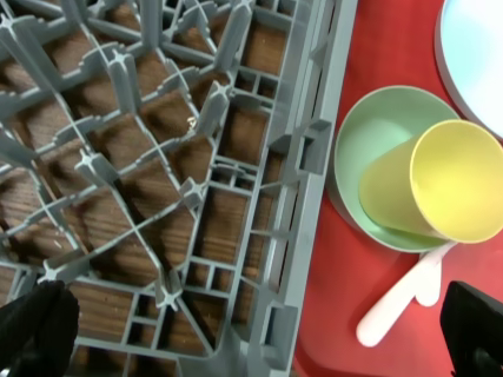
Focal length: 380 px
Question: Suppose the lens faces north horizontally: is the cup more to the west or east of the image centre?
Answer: east

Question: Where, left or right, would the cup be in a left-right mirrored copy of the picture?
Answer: left

